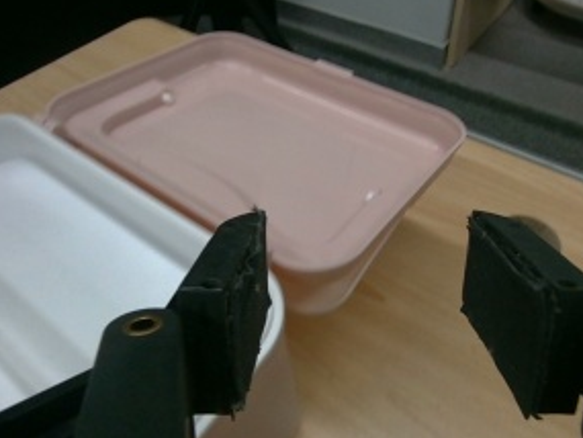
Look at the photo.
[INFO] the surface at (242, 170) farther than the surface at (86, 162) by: 5 cm
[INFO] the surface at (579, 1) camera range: 147 cm
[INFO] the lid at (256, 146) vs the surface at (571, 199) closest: The lid at (256, 146)
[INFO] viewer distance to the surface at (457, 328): 28 cm
